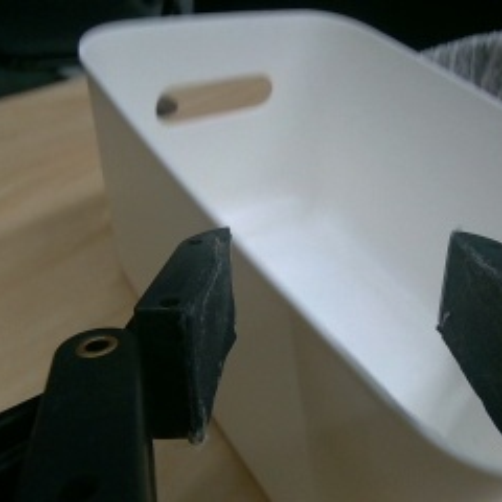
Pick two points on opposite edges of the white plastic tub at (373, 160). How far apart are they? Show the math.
True size ≈ 24.0 cm
Edges: (239, 448), (452, 78)
Apparent size = sqrt((452 - 239)^2 + (448 - 78)^2) = 427 px
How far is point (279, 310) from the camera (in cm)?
14.2
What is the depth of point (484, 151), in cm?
27.1
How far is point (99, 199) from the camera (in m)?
0.350
